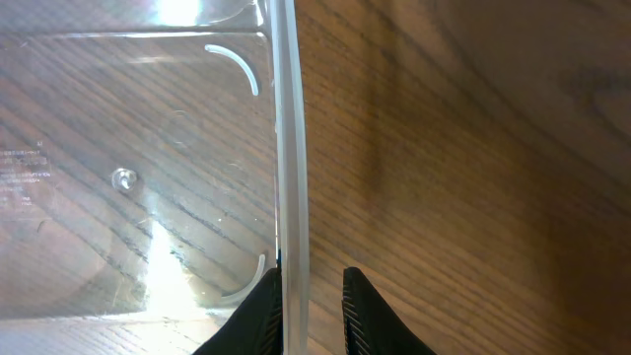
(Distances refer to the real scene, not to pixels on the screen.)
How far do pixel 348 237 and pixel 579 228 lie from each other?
14.0cm

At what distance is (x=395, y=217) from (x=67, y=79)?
201 millimetres

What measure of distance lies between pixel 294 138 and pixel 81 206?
12.8cm

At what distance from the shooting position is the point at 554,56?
18.4 cm

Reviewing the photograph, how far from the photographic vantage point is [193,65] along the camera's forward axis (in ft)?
0.58

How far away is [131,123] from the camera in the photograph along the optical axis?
0.18m

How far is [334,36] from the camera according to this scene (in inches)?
7.08

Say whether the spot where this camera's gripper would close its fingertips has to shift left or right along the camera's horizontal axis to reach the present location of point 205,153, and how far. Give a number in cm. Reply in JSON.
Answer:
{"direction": "left", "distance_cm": 6.1}

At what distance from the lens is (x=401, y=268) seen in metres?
0.19

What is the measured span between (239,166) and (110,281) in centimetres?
10.1

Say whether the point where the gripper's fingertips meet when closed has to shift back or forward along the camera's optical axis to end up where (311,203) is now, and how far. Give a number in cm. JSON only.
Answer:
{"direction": "forward", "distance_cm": 9.0}

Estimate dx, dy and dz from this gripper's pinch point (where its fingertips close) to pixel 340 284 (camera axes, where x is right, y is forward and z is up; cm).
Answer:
(1.7, 9.4, -2.9)

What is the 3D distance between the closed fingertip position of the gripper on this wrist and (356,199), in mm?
97

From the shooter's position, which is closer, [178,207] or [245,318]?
[245,318]

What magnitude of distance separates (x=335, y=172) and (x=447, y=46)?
0.10 m

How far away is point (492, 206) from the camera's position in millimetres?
189

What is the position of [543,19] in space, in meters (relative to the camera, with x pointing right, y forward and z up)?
(0.133, 0.182, 0.090)

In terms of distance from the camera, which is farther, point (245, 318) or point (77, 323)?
point (77, 323)

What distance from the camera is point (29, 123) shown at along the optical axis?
17.8 cm

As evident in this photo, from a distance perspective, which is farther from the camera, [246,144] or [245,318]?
[246,144]

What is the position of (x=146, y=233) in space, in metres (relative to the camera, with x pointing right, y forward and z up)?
(-0.096, 0.184, -0.033)

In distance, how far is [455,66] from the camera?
0.18 metres

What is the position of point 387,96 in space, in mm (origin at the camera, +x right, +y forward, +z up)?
(43, 183, 46)

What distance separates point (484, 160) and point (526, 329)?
10.8 cm

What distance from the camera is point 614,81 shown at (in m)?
0.19
